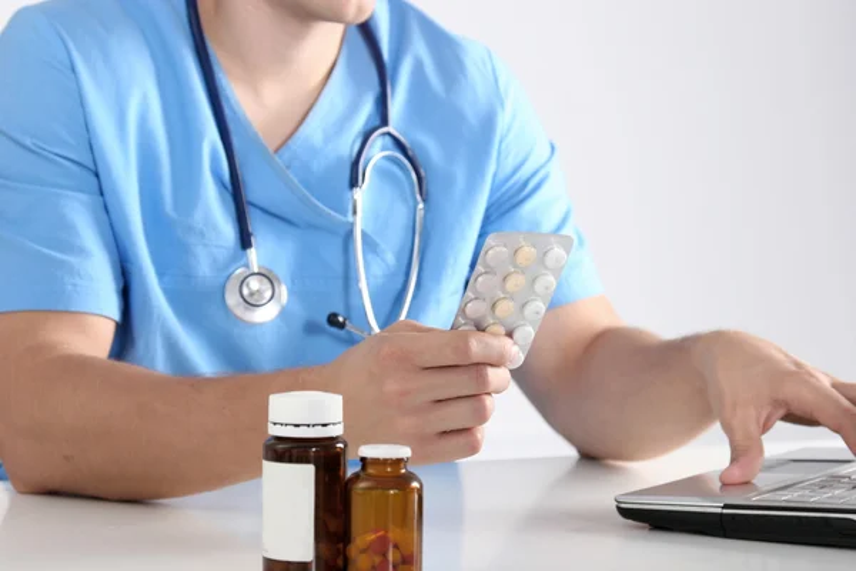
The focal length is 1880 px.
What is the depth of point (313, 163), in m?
1.562
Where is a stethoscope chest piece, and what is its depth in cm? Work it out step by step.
Pixel: (256, 294)
Edges: (226, 287), (286, 301)
Apparent span = √((286 - 226)² + (301 - 287)²) = 62 px
Actual span ≈ 4.9 cm
Distance = focal length × actual span / apparent span = 1880 × 4.9 / 62 = 148.6 cm
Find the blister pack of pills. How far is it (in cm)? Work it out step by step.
Pixel: (514, 286)
Edges: (484, 330), (547, 234)
Apparent span = √((547 - 484)² + (330 - 234)²) = 115 px
Actual span ≈ 6.8 cm
Distance = focal length × actual span / apparent span = 1880 × 6.8 / 115 = 111.2 cm
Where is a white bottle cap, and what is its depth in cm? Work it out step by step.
Pixel: (306, 414)
Edges: (268, 414), (341, 414)
Apparent span = 341 - 268 = 73 px
Actual span ≈ 3.8 cm
Distance = focal length × actual span / apparent span = 1880 × 3.8 / 73 = 97.9 cm
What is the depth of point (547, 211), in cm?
167.1
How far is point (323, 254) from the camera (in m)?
1.548
